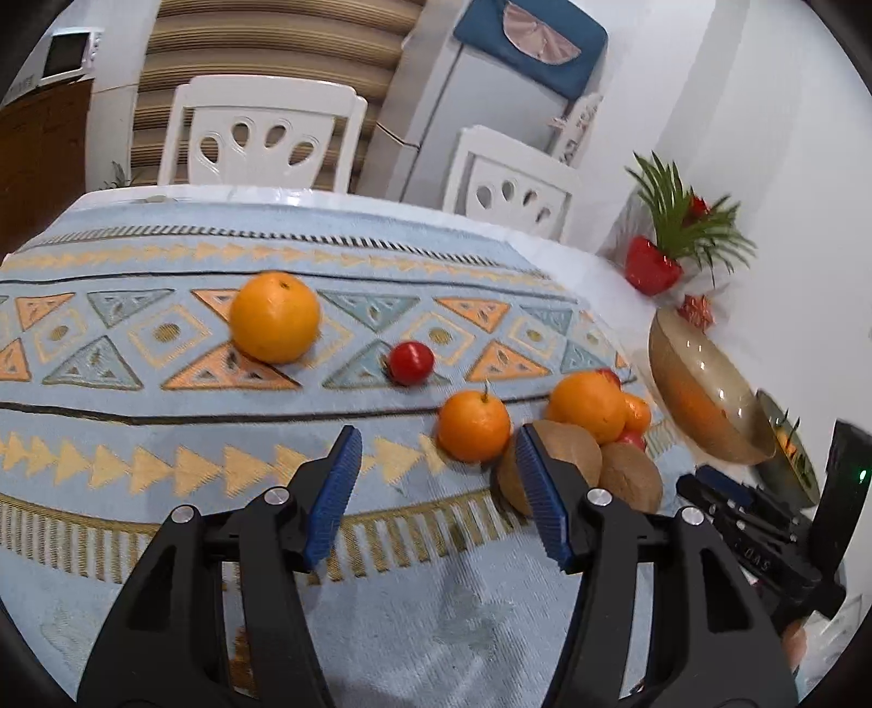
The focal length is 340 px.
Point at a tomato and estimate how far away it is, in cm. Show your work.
Position in the image: (410, 360)
Endpoints: (387, 363), (434, 363)
Span in pixels = 434 - 387 = 47 px
True span ≈ 2.9 cm
Distance = focal length * true span / span in pixels = 340 * 2.9 / 47 = 21.0 cm
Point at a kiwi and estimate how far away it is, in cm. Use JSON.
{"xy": [570, 443], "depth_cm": 16.0}
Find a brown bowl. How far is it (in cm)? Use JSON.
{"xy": [713, 404], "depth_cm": 24.3}
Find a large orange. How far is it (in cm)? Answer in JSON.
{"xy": [273, 313], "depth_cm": 16.3}
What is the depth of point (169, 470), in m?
0.114
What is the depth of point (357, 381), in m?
0.201
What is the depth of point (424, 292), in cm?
29.0
